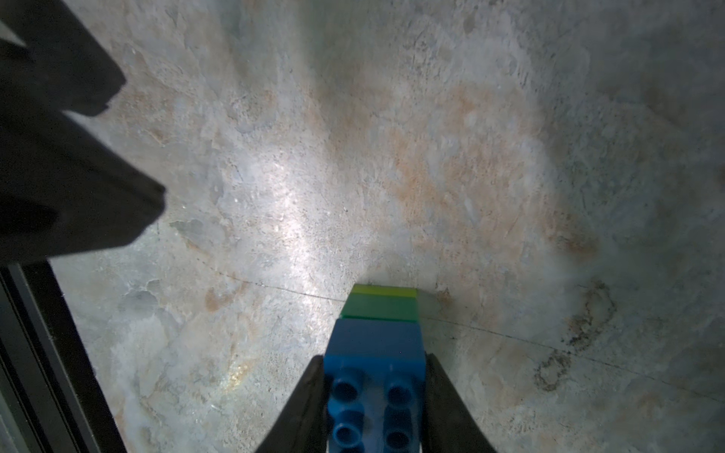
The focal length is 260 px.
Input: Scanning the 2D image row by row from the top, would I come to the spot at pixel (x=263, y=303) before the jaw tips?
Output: Yep.
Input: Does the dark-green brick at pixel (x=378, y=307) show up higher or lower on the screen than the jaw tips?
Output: Higher.
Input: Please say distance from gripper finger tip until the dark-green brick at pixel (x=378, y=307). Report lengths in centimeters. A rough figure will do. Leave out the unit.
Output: 2
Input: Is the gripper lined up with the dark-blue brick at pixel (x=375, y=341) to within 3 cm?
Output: Yep.
